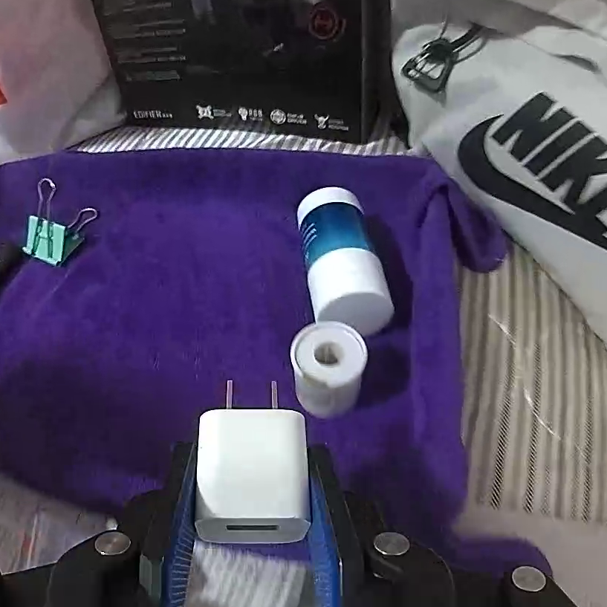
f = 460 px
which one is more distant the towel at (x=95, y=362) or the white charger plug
towel
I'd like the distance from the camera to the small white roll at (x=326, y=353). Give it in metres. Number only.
0.182
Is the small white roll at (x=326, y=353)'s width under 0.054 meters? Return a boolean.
True
